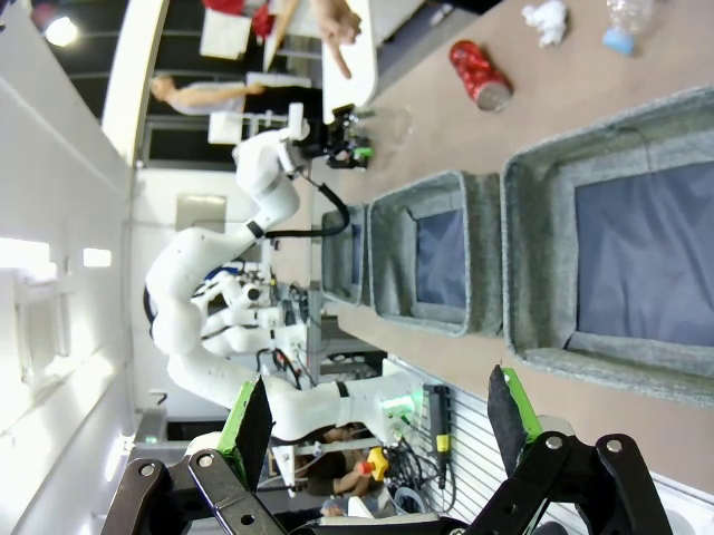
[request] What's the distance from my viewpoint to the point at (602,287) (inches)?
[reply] about 14.7 in
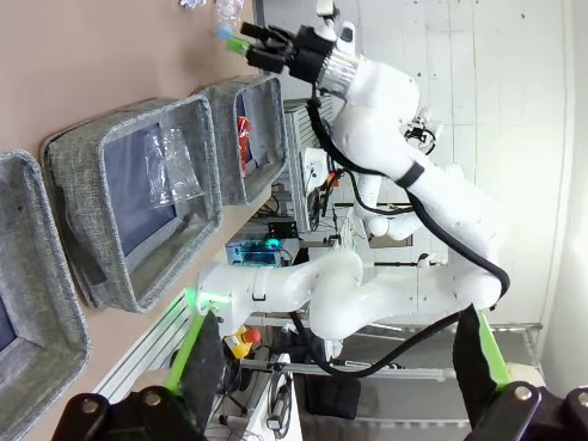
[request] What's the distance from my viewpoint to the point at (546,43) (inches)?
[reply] about 117.4 in
